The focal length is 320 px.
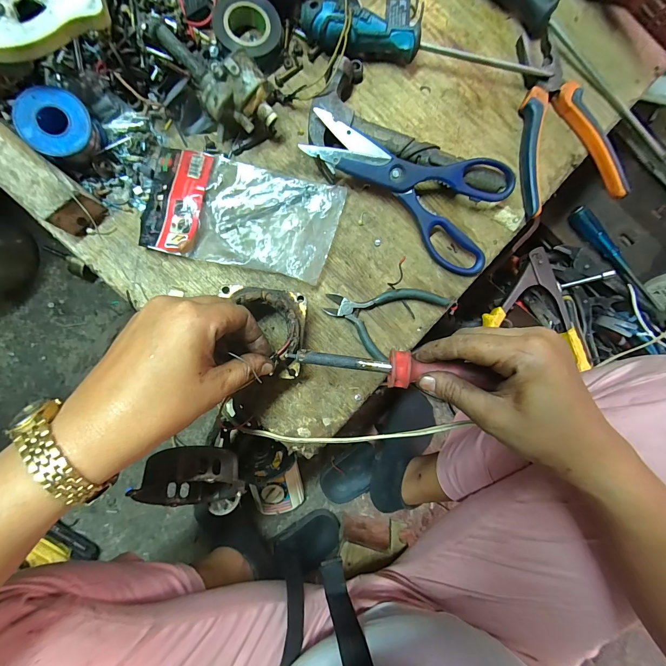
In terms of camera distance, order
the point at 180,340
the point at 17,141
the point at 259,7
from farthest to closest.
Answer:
the point at 259,7, the point at 17,141, the point at 180,340

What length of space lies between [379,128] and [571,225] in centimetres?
47.3

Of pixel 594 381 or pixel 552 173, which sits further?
pixel 552 173

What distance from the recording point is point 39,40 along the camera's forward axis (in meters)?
0.23

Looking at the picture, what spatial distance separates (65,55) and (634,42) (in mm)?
575

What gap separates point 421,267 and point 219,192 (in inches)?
8.20

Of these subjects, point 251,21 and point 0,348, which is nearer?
point 251,21

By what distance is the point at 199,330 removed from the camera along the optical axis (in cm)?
18.8

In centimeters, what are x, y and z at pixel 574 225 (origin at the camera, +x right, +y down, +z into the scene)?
(43.4, -19.2, 57.8)

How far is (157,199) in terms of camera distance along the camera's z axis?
298 millimetres

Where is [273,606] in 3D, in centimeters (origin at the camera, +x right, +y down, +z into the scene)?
(-6.3, 28.7, 33.8)

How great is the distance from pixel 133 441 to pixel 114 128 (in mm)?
292

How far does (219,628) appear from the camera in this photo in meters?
0.29

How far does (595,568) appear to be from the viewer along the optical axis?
0.26m

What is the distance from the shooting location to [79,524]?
1.903 ft

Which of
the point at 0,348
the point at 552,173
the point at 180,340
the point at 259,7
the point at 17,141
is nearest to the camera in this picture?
the point at 180,340

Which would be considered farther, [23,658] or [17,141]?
[17,141]

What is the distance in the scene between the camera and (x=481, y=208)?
0.33m

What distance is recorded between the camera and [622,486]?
0.609 ft

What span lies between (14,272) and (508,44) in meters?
0.80

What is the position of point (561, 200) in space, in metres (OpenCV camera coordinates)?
(0.400, -0.231, 0.562)

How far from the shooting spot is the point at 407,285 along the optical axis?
0.32 m

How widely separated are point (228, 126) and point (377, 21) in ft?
0.55
